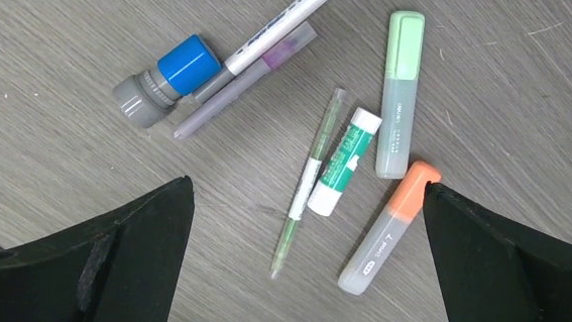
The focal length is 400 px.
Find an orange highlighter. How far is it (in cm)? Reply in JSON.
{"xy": [404, 207], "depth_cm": 29.3}
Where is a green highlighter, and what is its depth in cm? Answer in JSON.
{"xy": [406, 25], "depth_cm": 26.2}
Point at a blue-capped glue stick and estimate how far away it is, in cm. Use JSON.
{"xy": [147, 96], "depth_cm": 23.9}
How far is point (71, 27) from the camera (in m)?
0.251
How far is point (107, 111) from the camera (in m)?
0.267
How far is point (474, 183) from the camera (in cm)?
31.3
